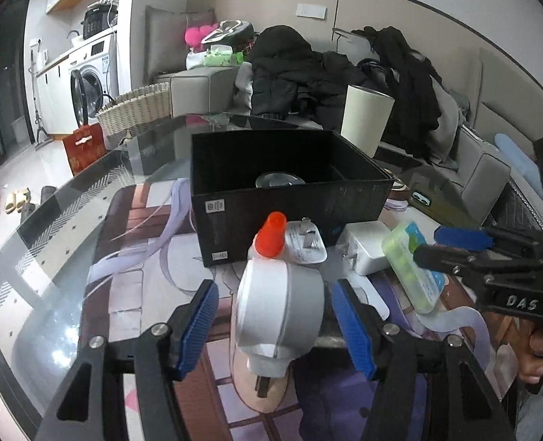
The distance separating the orange cap at (271, 237) and the spot at (239, 166) is roughly 15.1 cm.
The distance from the camera to the black open box at (288, 200) is 16.9 cm.
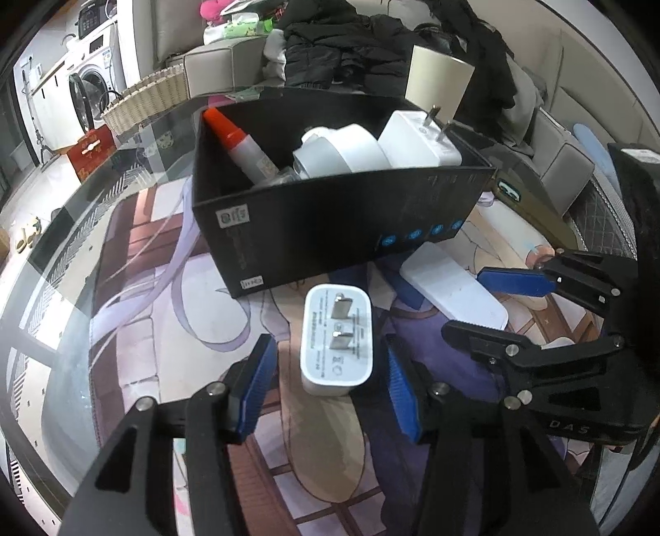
The distance separating the white plug charger at (336, 344) and the orange-capped tube at (234, 136) is roughly 14.9 cm.
The distance from the camera to the orange-capped tube at (234, 136) is 14.7 cm.
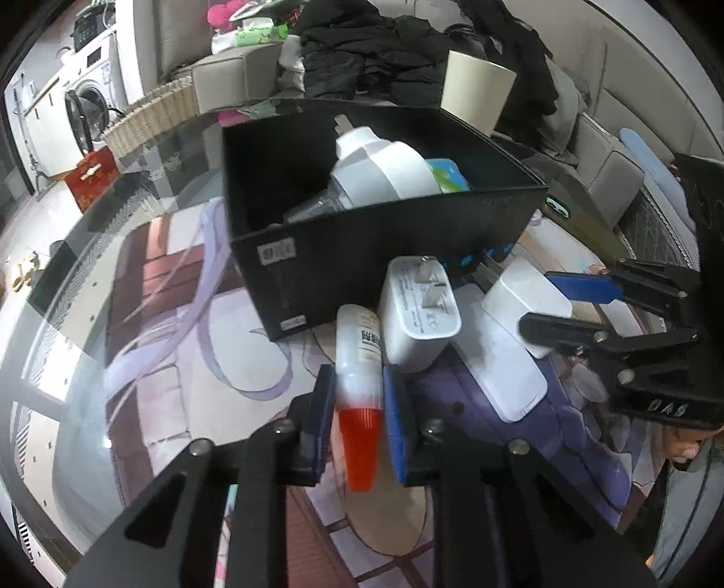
The distance separating the white plug charger at (418, 311) and the black box at (371, 253) is roughly 3.1 cm.
The distance from the camera to the black box at (371, 253) is 11.6 cm.
